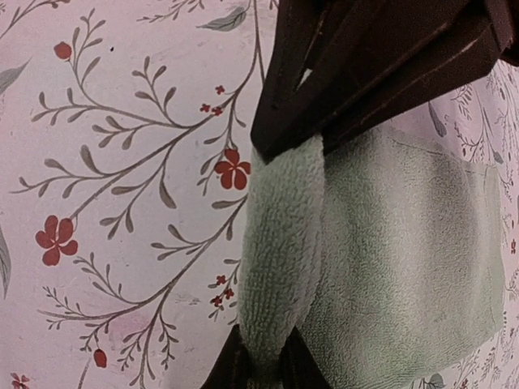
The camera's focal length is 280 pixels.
> What translation of the gripper, in its own frame, lands the fingertips on the towel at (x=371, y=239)? A rough figure will do.
0.05 m right / 0.02 m up / 0.03 m forward
